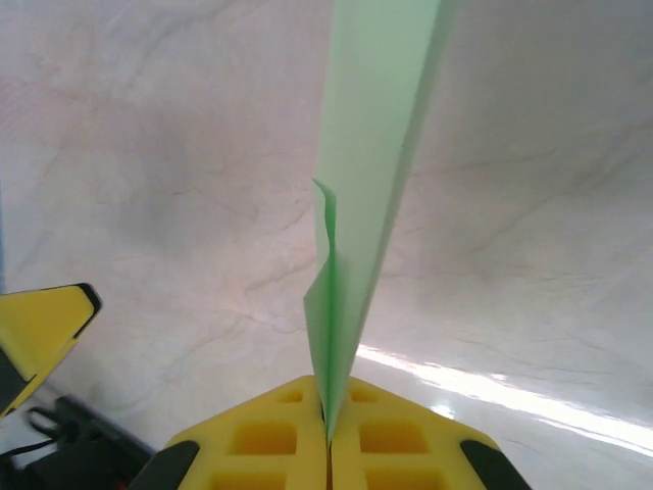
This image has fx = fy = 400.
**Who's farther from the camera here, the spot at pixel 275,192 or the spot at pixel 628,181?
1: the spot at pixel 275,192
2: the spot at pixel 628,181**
1

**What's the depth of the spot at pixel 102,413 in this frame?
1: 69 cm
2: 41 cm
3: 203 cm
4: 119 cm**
2

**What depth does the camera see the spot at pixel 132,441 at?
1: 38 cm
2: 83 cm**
1

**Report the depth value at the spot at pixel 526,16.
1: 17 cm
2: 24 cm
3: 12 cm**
1

